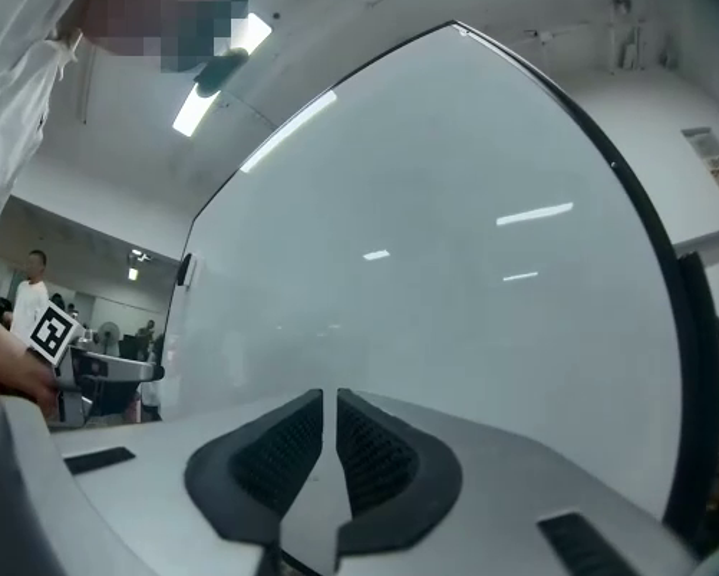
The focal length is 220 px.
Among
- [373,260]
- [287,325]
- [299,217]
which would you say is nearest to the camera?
[373,260]

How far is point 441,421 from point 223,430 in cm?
35.0

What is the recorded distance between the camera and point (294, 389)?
0.748 feet

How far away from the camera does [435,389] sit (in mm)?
158

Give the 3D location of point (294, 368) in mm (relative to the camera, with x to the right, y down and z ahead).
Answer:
(-74, 95, 239)

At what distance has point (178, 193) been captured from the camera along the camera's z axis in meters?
2.299

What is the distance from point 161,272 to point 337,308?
5810 mm

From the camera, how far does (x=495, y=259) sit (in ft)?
0.527

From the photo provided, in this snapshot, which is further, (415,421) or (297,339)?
(297,339)

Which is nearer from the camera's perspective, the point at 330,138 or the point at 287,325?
the point at 287,325

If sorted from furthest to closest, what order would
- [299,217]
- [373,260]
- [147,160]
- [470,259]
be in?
[147,160] → [299,217] → [373,260] → [470,259]

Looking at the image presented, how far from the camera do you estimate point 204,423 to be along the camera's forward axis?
0.327m

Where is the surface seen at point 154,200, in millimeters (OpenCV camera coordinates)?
(-2722, -1199, 2032)

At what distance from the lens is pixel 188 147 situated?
5.928ft

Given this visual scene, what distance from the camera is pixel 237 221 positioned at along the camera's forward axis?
18.45 inches

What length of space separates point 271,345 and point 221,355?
0.162 meters

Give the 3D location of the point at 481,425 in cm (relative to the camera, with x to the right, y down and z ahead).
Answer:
(9.2, 10.0, 13.6)

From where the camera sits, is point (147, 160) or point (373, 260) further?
point (147, 160)

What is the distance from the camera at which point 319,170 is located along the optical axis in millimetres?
325

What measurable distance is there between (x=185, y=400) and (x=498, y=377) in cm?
63.3

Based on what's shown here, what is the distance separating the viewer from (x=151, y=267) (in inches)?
142.36

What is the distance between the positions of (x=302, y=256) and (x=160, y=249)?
315.8cm

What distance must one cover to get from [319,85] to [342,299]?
2.277 metres
